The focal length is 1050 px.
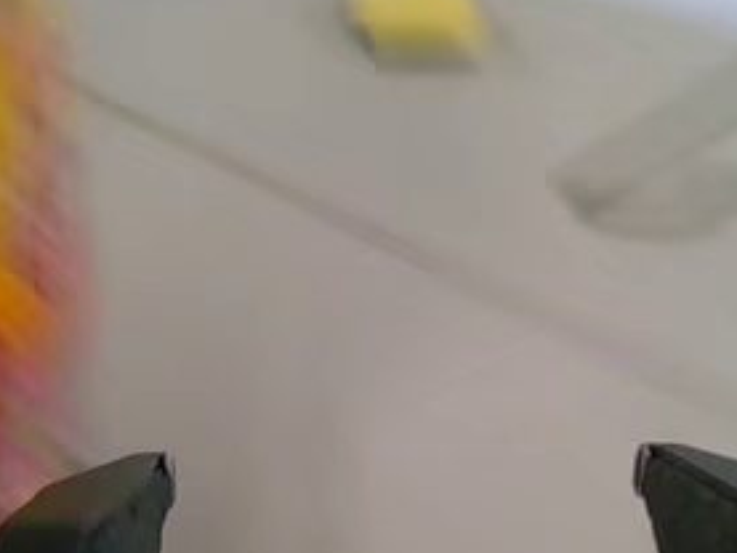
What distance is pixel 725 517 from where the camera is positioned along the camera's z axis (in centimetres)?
8.1

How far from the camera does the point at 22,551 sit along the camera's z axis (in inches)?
2.81

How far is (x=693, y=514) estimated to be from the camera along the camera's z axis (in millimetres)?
89

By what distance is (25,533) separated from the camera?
0.074 m

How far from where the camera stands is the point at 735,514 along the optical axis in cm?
8.0

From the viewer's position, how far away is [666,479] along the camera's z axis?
0.096 meters

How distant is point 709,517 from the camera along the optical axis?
85mm
